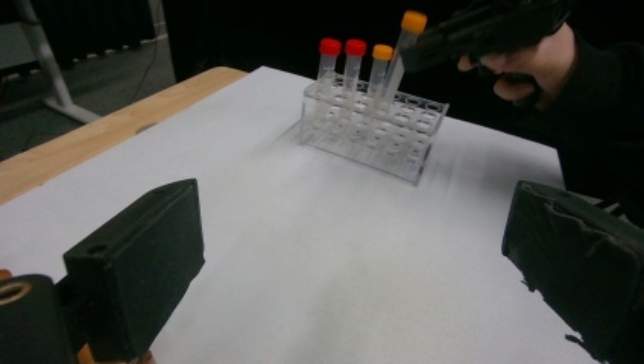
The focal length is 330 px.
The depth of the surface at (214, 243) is 29 cm.
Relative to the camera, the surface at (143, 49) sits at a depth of 226 cm.
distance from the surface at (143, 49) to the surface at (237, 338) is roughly 257 cm
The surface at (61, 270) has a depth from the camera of 25 cm.
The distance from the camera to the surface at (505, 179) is 41 cm.
